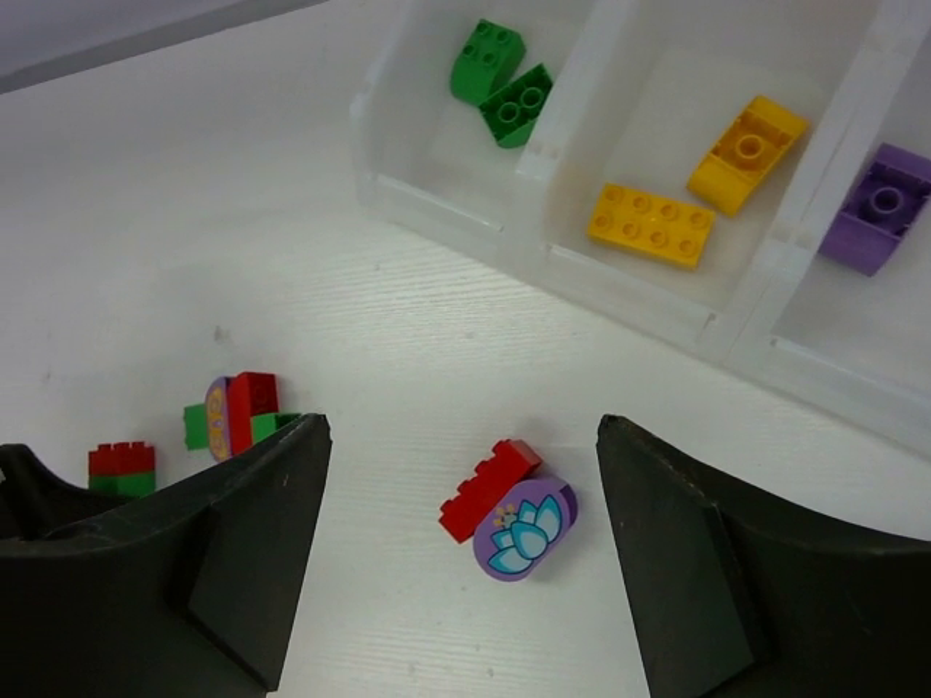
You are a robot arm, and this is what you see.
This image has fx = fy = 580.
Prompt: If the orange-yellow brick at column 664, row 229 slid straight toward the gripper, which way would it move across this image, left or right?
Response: Left

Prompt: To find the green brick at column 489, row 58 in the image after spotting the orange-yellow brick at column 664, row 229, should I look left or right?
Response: Left

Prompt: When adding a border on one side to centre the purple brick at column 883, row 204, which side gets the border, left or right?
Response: Right

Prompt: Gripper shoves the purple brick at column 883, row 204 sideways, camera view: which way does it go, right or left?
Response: Right

